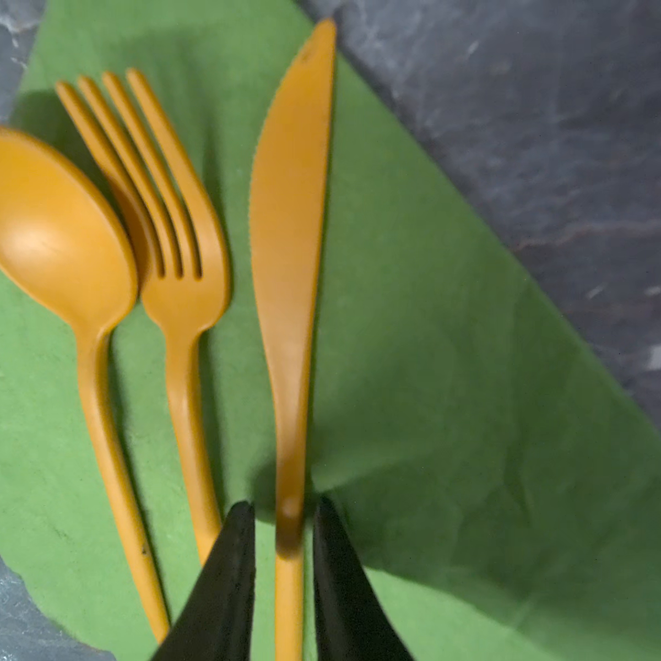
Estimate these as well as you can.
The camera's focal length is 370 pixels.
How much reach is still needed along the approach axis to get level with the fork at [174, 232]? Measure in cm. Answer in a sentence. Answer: The approach-axis offset between the TCP and the fork at [174, 232] is 1.6 centimeters.
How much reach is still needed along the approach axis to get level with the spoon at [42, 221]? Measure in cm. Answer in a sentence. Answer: The approach-axis offset between the TCP and the spoon at [42, 221] is 1.5 centimeters.
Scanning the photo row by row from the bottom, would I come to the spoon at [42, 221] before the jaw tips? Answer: No.
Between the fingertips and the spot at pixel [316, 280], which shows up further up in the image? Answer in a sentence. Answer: In the image, the spot at pixel [316, 280] appears further up.
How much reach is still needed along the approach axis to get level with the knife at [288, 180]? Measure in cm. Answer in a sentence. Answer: The approach-axis offset between the TCP and the knife at [288, 180] is 0.8 centimeters.
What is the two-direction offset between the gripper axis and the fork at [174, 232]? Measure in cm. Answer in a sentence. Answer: It's 2.2 centimeters left and 6.7 centimeters up in the gripper's frame.
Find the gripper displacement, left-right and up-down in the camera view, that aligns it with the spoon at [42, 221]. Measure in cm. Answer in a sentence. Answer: In the wrist camera view, aligning the jaws with the spoon at [42, 221] takes a move of 4.9 centimeters left and 6.9 centimeters up.
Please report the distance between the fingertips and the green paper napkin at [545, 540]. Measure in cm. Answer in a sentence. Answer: The Euclidean distance from the gripper fingertips to the green paper napkin at [545, 540] is 5.8 centimeters.
